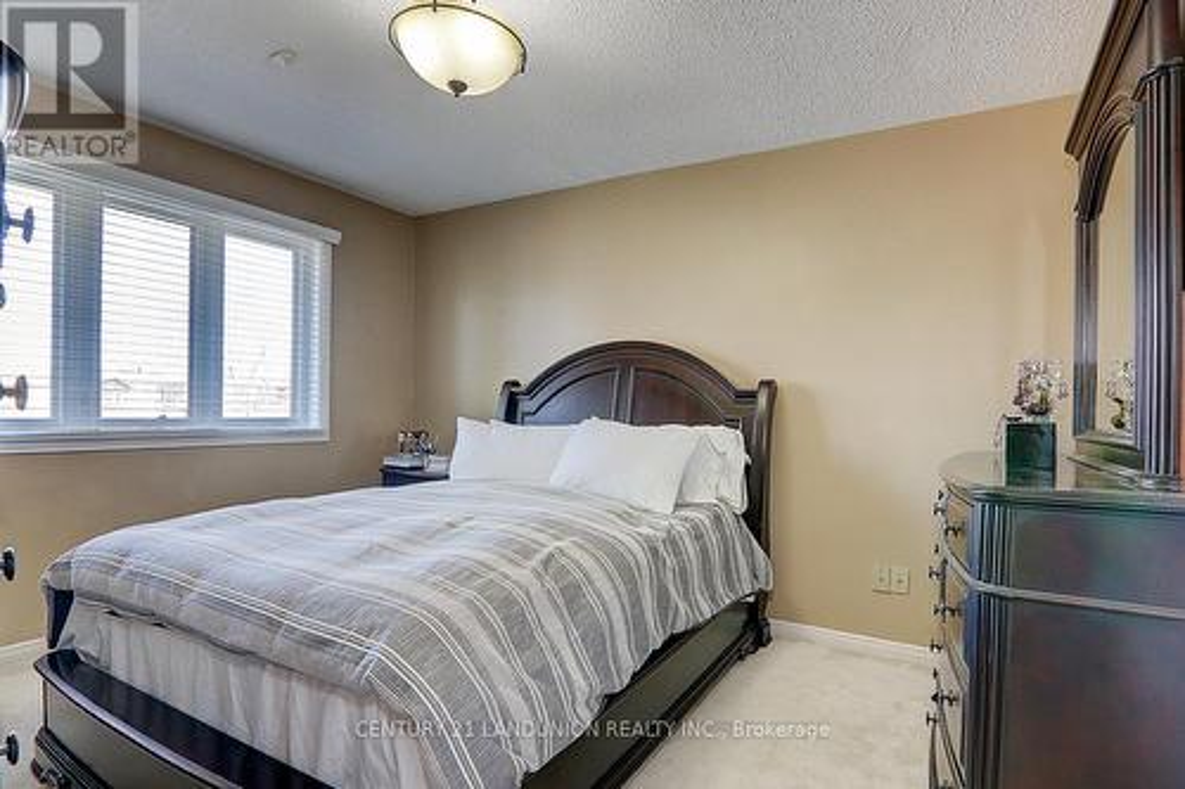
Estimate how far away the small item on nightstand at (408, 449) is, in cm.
416.6
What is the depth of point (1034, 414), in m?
1.379
